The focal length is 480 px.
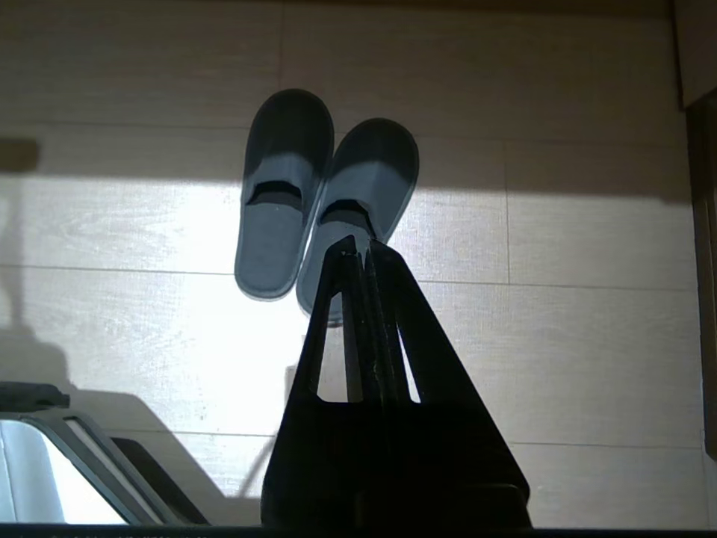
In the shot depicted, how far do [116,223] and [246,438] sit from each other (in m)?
0.321

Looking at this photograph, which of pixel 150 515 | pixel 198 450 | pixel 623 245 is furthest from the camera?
pixel 623 245

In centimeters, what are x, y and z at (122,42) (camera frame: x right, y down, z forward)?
(-32.5, -31.2, 64.0)

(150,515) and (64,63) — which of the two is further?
(64,63)

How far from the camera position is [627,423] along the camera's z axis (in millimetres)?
625

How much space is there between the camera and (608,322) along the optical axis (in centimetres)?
64.2

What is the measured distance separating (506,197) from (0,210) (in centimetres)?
66.5

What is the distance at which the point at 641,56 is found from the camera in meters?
0.703

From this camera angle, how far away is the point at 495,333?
62.7cm

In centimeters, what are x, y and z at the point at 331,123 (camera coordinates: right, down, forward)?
(-3.7, -19.4, 64.3)

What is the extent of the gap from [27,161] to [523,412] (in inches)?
28.38

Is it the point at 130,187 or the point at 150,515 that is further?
the point at 130,187

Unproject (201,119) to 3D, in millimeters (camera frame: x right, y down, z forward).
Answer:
(-212, -202, 635)

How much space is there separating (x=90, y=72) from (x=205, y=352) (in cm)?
41.3

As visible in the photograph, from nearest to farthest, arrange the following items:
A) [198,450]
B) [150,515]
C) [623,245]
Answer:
[150,515] → [198,450] → [623,245]

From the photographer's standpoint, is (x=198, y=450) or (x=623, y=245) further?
(x=623, y=245)

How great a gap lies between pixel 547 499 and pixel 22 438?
569 mm

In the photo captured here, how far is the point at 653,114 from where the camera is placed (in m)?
0.692

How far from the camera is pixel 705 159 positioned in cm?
66.0

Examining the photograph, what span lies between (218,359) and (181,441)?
0.107 meters

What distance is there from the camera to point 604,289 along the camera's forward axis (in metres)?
0.648

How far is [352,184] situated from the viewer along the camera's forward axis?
569 millimetres

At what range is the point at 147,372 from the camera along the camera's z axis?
581 mm
